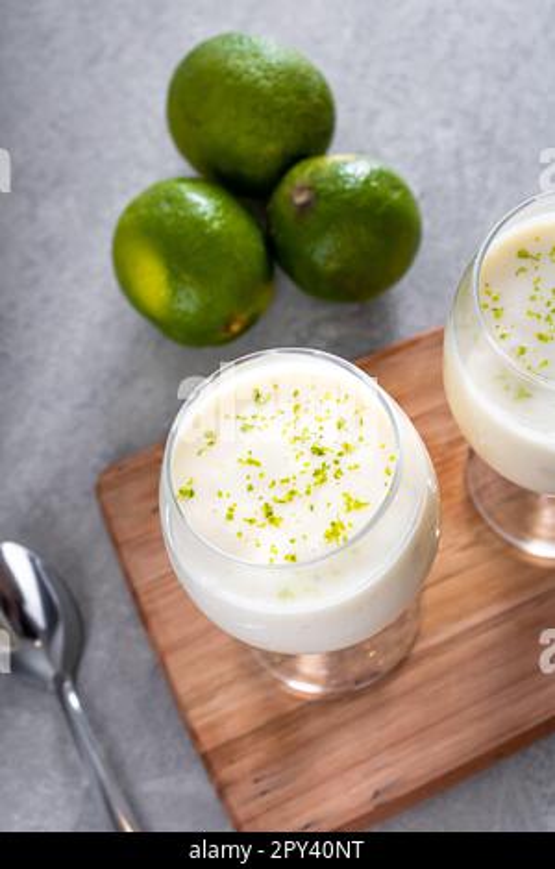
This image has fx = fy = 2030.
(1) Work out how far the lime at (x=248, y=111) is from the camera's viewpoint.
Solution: 67.6 cm
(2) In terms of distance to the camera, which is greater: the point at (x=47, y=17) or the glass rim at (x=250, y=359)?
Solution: the point at (x=47, y=17)
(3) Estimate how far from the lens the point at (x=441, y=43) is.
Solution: 75.6 cm
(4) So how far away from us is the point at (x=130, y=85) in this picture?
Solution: 75.9 cm
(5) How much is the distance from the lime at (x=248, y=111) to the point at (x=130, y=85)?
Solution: 9.8 cm
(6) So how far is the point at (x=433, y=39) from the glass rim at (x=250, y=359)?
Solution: 21.1 cm
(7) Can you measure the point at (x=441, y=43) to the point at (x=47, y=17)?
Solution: 15.0 cm
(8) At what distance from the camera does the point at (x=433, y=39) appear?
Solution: 75.6 cm
